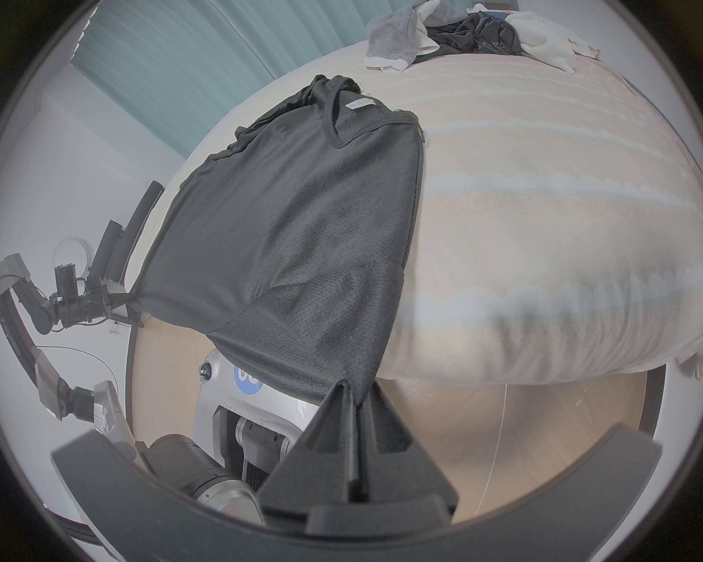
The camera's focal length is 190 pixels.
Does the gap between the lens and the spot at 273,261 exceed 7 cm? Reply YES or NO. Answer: YES.
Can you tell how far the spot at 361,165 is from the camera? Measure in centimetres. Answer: 12.8
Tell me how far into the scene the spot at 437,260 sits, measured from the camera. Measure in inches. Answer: 3.7
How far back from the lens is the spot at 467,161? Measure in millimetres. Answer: 105
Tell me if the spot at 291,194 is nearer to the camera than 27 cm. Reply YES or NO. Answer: YES.
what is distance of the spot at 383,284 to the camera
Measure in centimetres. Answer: 9.2
